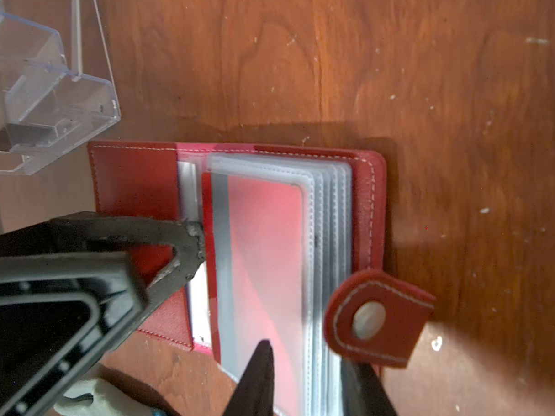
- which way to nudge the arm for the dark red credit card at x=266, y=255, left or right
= left
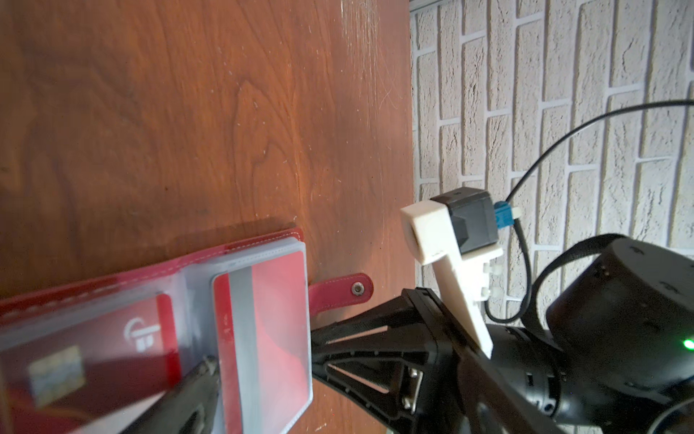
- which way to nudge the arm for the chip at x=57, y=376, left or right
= left
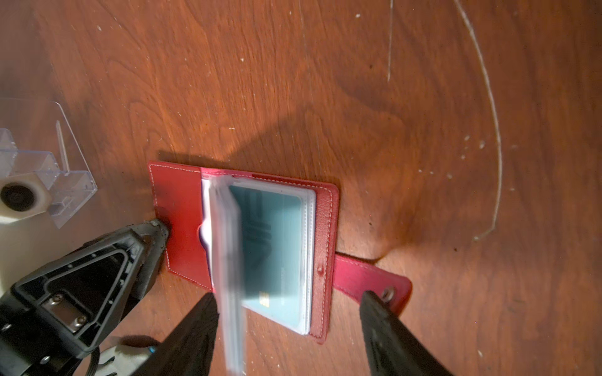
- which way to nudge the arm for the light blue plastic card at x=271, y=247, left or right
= left
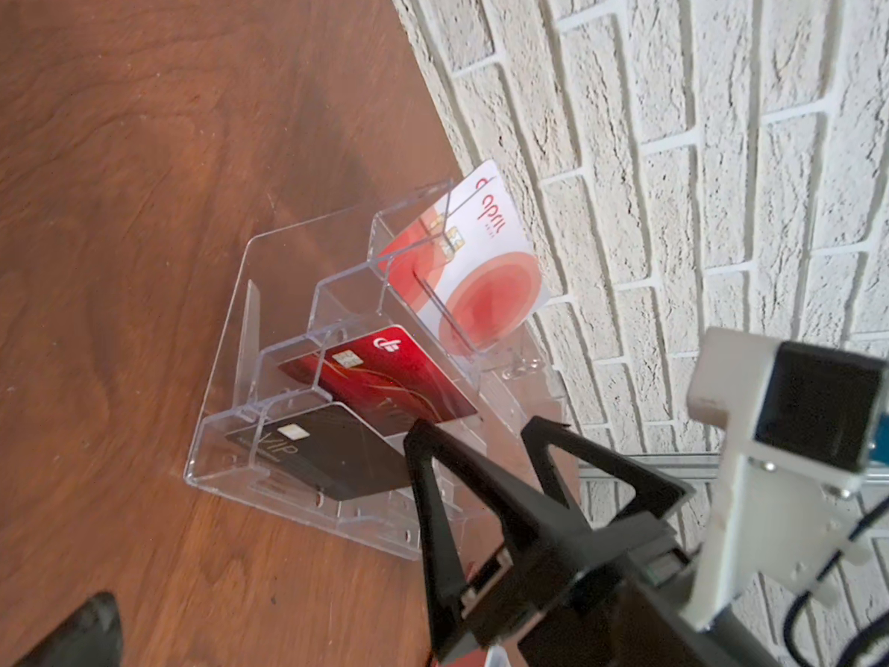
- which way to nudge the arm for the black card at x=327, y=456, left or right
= left
